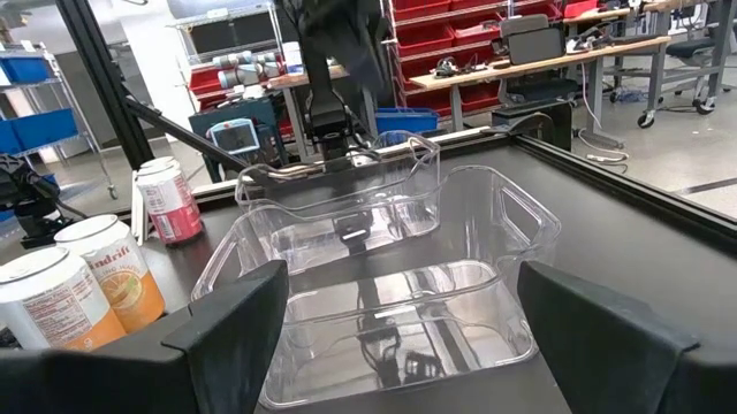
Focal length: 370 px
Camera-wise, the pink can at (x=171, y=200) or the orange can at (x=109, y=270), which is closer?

The orange can

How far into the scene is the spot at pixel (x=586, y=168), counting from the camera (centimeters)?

54.8 cm

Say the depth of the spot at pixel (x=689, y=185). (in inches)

84.2 in

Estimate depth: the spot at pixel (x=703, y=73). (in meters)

3.250 m

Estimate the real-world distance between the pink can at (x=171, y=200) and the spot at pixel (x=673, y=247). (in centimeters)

64.9 cm

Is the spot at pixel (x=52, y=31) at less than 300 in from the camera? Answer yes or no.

Yes

